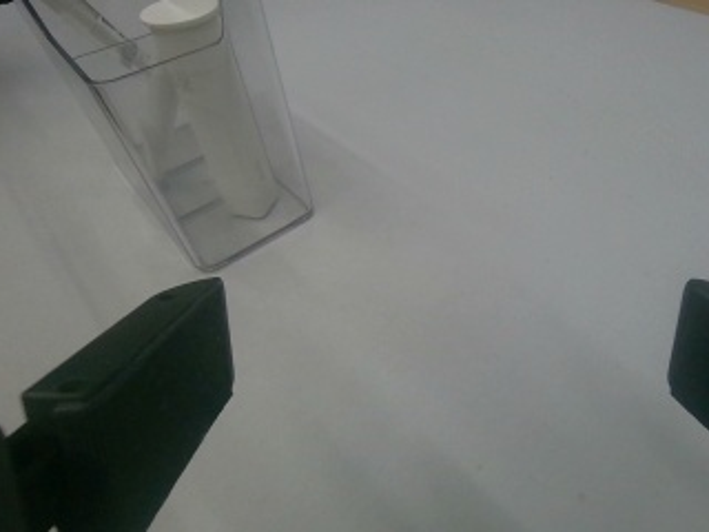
Find how much deeper point (346, 238) is than point (399, 366) in this image. Give it in cm. 4.8
Find how much deeper point (34, 49) is than point (422, 207) in this image. Give it in cm. 18.3
Is point (87, 94) less than 9.4 cm away from where the picture was taken? No
Need depth of point (546, 318) from the camera. Give it in cm. 17.2
Distance of point (499, 218) from the lens (cm)? 21.2
Between point (546, 318) and point (87, 94), how far is it (cm)? 17.2
how far is it point (346, 238) to point (422, 207)
Give it in cm. 3.9
What distance is there between point (34, 49) and point (399, 366) (cm)? 41.6
